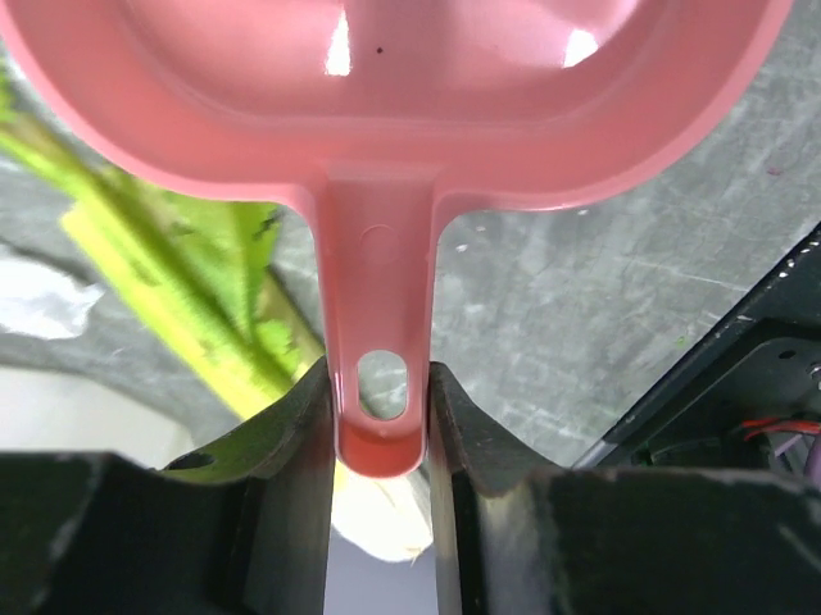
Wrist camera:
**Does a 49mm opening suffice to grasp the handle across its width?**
Yes

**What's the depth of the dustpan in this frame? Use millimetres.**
118mm

